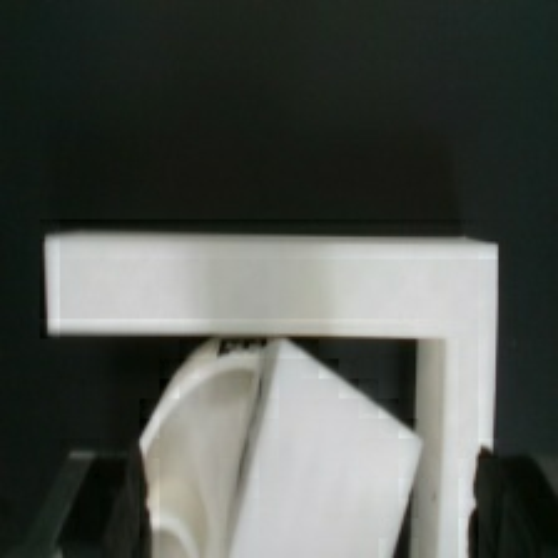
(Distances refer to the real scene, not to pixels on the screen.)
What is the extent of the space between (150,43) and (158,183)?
34 millimetres

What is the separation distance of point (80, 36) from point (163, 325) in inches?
3.30

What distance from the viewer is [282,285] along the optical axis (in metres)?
0.15

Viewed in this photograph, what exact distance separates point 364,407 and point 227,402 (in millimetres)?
98

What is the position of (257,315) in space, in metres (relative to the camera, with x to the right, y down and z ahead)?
(-0.010, 0.009, 0.151)

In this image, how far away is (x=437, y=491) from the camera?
162 mm

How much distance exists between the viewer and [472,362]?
6.14 inches

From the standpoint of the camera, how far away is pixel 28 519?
18.2 centimetres

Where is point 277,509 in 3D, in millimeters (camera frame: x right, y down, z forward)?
(-1, 28, 85)

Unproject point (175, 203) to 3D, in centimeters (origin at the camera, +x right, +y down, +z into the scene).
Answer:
(-4.8, -1.8, 17.6)

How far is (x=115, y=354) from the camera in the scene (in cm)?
17.9

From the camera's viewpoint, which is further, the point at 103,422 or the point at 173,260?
the point at 103,422

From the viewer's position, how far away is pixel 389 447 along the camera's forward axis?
0.285ft

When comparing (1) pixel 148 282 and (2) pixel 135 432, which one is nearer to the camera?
(1) pixel 148 282

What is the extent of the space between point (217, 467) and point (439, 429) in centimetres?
9.4

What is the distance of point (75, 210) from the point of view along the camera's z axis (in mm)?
175

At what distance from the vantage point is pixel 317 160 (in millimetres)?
178

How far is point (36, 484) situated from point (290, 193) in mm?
139

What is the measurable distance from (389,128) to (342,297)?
5.5 centimetres

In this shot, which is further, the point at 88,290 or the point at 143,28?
the point at 143,28

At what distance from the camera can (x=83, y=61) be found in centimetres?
17.2
